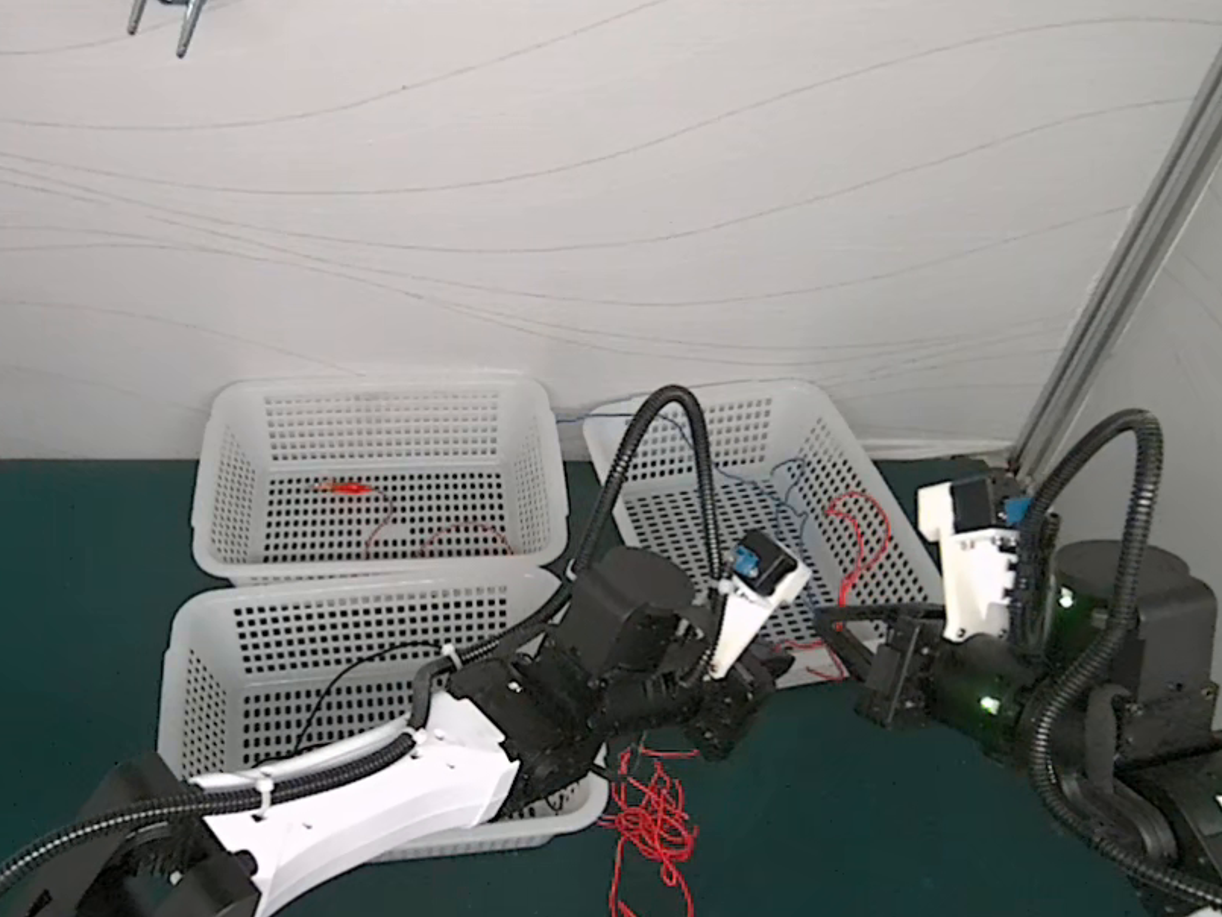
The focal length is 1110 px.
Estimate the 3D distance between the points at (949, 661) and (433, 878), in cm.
46.6
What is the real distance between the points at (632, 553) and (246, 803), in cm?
28.5
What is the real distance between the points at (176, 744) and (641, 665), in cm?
42.8
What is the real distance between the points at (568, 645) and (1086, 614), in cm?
26.4
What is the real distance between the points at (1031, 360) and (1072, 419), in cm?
8.7
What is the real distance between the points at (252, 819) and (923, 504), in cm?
41.5
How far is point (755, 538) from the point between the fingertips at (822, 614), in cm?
7.2
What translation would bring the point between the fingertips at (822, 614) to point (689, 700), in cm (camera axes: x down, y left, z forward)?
5.5, 8.6, -0.4
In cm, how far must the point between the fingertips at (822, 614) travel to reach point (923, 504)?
10.6
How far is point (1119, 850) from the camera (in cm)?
48.8
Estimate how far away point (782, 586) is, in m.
0.702
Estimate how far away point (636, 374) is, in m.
1.183
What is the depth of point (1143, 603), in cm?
49.8
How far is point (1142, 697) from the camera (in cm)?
51.0
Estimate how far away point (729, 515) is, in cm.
119.4
